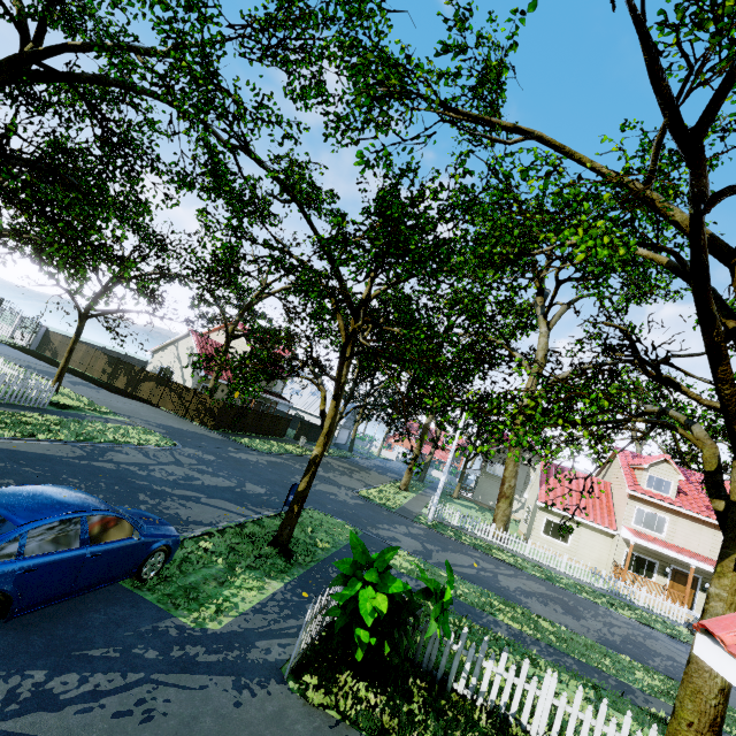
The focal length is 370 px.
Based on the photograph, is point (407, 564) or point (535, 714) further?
point (407, 564)

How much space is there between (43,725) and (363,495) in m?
20.8

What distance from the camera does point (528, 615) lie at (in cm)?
1284

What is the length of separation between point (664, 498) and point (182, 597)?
1191 inches

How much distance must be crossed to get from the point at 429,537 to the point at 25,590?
17.3 meters

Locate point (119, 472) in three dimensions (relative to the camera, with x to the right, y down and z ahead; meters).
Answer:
(-8.10, 3.39, 11.98)

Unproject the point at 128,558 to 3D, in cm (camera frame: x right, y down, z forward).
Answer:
(-414, 329, 636)

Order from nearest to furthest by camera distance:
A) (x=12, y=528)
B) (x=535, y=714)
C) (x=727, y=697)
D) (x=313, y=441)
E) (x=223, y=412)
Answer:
1. (x=727, y=697)
2. (x=12, y=528)
3. (x=535, y=714)
4. (x=223, y=412)
5. (x=313, y=441)

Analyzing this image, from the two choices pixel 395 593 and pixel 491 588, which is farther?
pixel 491 588

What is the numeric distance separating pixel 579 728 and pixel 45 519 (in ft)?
31.6

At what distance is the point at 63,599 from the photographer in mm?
5406

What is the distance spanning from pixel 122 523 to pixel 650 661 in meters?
17.6

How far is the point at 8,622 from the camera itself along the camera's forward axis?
4980 mm

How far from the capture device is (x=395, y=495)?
94.1 feet

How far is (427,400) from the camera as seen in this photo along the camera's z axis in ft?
23.3

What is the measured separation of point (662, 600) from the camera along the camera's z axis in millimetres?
22516

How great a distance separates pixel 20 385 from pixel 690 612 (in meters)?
37.7

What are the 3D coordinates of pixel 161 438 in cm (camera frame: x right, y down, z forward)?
(-1027, 352, 1831)

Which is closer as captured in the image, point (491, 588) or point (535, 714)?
point (535, 714)

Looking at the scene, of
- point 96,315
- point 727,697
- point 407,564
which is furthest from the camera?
point 96,315

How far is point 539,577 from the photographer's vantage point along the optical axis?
64.5 ft

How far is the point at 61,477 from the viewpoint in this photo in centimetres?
999

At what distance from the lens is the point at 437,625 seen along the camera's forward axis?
5.88 metres
